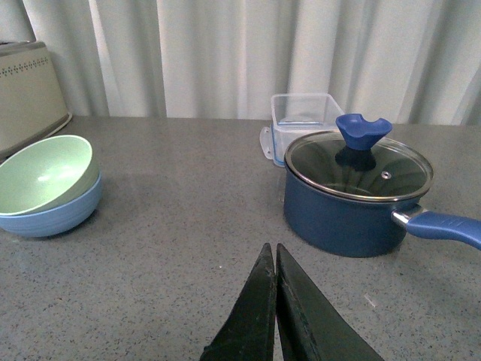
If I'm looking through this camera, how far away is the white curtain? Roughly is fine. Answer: 64 cm
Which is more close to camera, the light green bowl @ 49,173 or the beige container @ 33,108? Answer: the light green bowl
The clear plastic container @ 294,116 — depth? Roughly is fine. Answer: 72 cm
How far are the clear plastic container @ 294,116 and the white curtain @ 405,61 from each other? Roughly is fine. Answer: 26 cm
